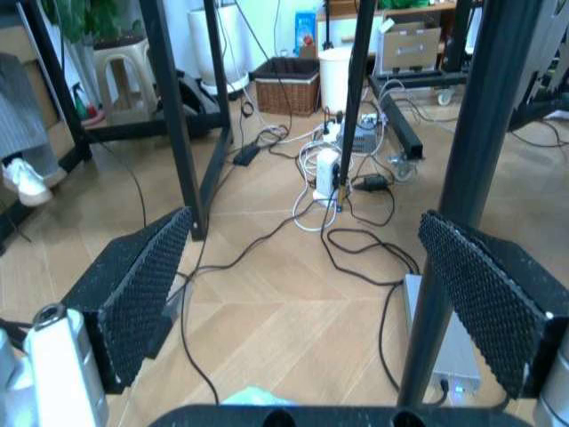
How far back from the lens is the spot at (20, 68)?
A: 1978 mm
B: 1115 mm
B
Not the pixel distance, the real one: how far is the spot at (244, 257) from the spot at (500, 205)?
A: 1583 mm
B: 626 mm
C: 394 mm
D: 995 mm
D
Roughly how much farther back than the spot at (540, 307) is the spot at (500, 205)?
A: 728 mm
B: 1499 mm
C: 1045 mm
C
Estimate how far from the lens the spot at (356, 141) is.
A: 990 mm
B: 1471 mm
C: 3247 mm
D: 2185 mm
B
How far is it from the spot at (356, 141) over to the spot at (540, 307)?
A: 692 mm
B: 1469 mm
B
